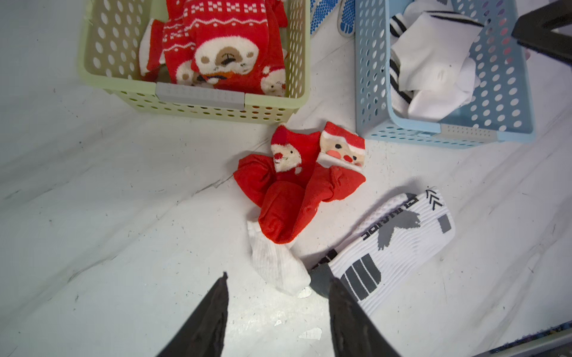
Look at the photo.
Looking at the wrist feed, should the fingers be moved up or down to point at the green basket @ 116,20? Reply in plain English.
The gripper should go up.
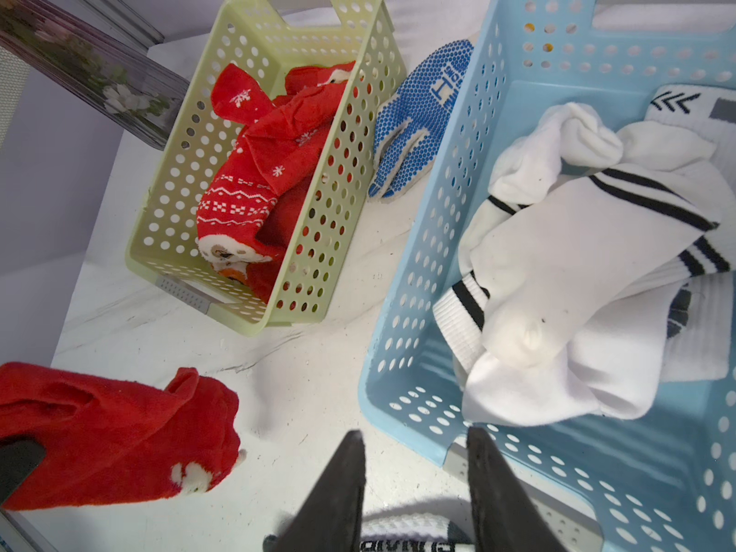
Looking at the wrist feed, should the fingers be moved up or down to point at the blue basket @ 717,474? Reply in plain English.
The gripper should go down.
